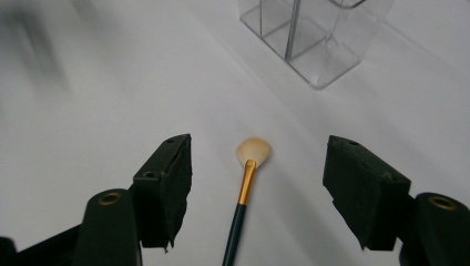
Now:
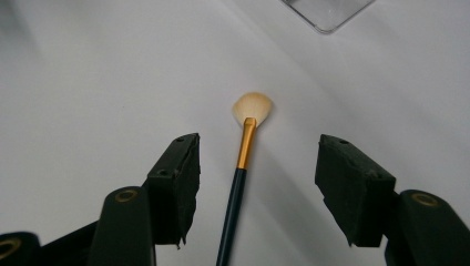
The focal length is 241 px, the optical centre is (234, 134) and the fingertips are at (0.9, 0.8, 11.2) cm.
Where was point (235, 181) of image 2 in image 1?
[236, 216]
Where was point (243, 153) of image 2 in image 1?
[243, 191]
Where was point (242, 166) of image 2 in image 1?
[242, 202]
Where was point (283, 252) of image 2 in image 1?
out of view
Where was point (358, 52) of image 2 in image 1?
[345, 106]
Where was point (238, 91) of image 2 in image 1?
[242, 135]
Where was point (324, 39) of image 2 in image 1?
[316, 94]
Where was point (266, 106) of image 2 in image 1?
[265, 150]
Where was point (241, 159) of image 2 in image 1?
[241, 195]
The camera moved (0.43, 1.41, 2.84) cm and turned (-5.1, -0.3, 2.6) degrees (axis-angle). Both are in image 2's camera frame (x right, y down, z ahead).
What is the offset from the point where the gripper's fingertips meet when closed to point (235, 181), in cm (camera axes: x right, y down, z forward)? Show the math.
In image 1: (236, 216)
Lens distortion: small
Corrected for the turn = (236, 216) rotated by (5.1, 0.3, -2.6) degrees = (240, 193)
Shift in y = 193 - 181 = 12 px
Pixels from centre = 193 - 134 = 59 px
Depth = (focal length * move down - pixels from centre * move ahead) / shift = (241 * 1.41 - 59 * 2.84) / 12 = (339.81 - 167.56) / 12 = 172.25 / 12 = 14.4 cm
Right of the camera = (x - centre x) * depth / focal length = (235 - 234) * 14.4 / 241 = 0.1 cm
Down from the camera = (y - centre y) * depth / focal length = (181 - 134) * 14.4 / 241 = 2.8 cm
Offset = (right, down, depth) - fingertips = (0.1, 2.8, 14.4) - (0.9, 0.8, 11.2) = (-0.8, 2.0, 3.2) cm
Is that point where the fingertips would close? no
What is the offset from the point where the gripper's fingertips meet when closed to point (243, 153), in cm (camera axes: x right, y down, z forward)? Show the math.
In image 1: (243, 191)
Lens distortion: small
Corrected for the turn = (243, 191) rotated by (5.1, 0.3, -2.6) degrees = (246, 168)
Shift in y = 168 - 153 = 15 px
Pixels from centre = 168 - 134 = 34 px
Depth = (focal length * move down - pixels from centre * move ahead) / shift = (241 * 1.41 - 34 * 2.84) / 15 = (339.81 - 96.56) / 15 = 243.25 / 15 = 16.2 cm
Right of the camera = (x - centre x) * depth / focal length = (243 - 234) * 16.2 / 241 = 0.6 cm
Down from the camera = (y - centre y) * depth / focal length = (153 - 134) * 16.2 / 241 = 1.3 cm
Offset = (right, down, depth) - fingertips = (0.6, 1.3, 16.2) - (0.9, 0.8, 11.2) = (-0.3, 0.5, 5.0) cm
Is that point where the fingertips would close? no
